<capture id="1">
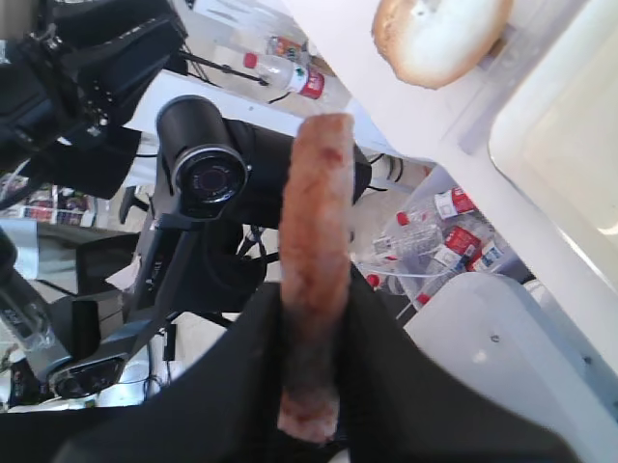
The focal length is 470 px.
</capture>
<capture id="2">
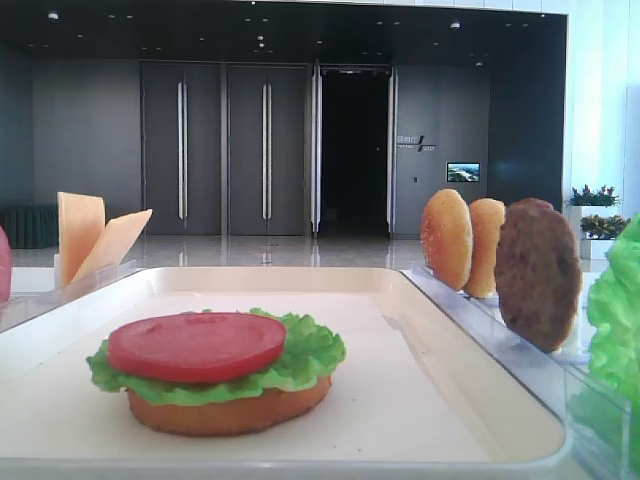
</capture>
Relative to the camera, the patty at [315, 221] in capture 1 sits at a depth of 10 cm.
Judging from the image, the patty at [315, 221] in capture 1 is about 8 cm long.
